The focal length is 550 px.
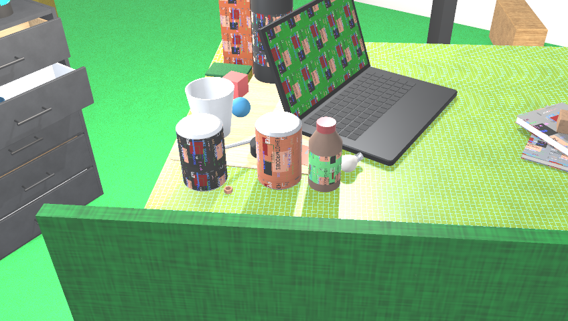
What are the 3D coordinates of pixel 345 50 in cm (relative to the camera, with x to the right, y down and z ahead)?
(13.0, -23.3, 115.7)

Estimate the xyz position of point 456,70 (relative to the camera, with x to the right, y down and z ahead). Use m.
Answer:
(0.391, -0.204, 1.242)

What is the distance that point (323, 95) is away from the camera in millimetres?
1102

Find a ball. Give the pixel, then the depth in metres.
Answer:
(240,107), 1.056 metres

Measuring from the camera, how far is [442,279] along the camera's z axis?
563 millimetres

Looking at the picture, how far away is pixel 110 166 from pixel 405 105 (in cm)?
177.8

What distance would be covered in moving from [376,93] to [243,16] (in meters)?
0.324

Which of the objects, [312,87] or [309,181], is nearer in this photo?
[309,181]

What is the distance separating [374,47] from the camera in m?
1.350

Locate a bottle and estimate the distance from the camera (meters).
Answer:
(325, 156), 0.847 meters

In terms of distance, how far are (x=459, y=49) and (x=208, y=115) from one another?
739 mm

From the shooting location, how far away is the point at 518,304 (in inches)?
22.62

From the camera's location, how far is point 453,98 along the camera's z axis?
1.123 meters

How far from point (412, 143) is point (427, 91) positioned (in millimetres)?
190

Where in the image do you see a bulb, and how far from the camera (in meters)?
(350, 162), 0.914 meters

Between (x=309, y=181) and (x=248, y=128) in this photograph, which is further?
(x=248, y=128)

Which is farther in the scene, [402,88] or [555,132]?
[402,88]

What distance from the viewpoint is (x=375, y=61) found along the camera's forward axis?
128.8 cm

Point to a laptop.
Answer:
(347, 82)

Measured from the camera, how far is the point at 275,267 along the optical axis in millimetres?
576

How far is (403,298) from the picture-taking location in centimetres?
58.6
